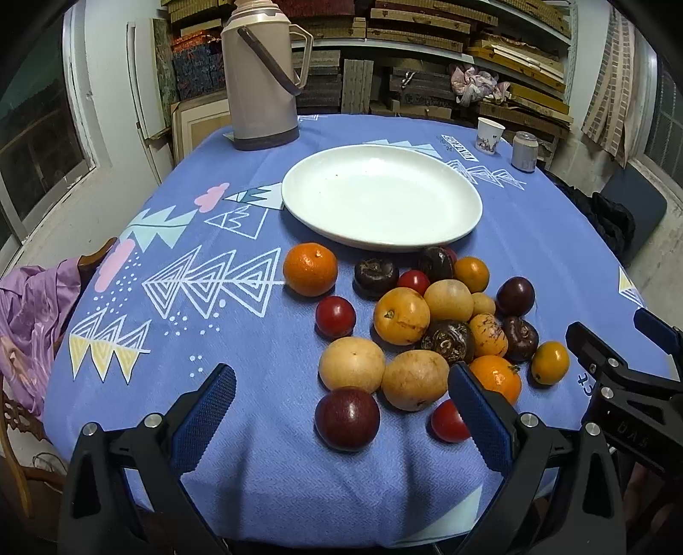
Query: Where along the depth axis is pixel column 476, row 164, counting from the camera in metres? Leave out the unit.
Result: 0.460
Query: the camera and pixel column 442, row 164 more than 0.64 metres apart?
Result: no
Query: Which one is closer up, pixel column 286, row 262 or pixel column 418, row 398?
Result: pixel column 418, row 398
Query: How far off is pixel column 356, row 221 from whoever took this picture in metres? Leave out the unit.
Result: 0.298
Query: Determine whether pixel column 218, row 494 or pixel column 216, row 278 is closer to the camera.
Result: pixel column 218, row 494
